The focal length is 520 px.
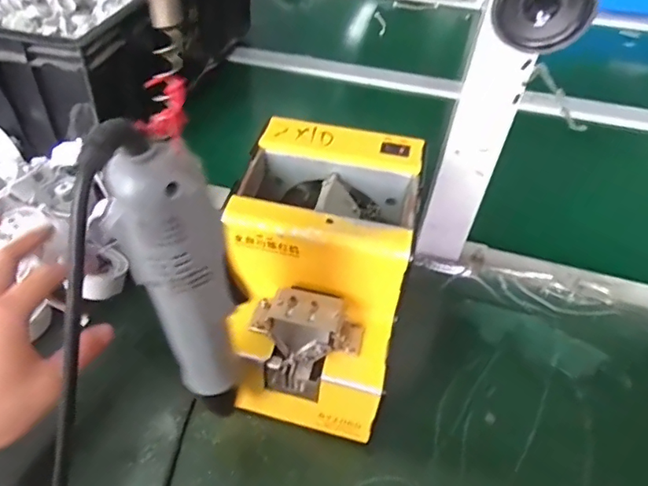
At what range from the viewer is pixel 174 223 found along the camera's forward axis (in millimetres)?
201

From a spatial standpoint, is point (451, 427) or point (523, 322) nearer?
point (451, 427)

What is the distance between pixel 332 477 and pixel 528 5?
329 mm

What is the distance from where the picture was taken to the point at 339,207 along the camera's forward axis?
38.0 cm

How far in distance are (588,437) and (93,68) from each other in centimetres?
51.9

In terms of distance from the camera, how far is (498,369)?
44.2cm

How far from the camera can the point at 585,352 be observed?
0.456 metres

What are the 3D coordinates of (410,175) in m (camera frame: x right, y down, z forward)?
(0.061, -0.049, 0.379)

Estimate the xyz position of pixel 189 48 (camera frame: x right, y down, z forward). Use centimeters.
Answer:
(-18.5, -26.8, 67.7)

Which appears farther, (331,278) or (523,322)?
(523,322)

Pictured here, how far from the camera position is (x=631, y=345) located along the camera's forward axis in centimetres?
45.9

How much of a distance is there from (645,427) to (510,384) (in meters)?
0.091

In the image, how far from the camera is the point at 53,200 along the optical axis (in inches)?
20.14

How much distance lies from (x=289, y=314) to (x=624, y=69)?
103.9 centimetres

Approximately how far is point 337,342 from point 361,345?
0.057 ft

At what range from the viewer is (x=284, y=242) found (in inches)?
13.17

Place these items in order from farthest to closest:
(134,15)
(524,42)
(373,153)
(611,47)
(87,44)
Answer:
(611,47) > (134,15) > (87,44) > (373,153) > (524,42)

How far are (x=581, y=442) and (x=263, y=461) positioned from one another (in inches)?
9.00

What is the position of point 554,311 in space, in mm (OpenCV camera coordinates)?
(196, 57, 477)

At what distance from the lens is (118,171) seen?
0.190 meters

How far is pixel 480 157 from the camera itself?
0.417 metres

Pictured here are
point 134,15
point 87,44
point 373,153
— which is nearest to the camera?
point 373,153

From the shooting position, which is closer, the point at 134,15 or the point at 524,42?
the point at 524,42
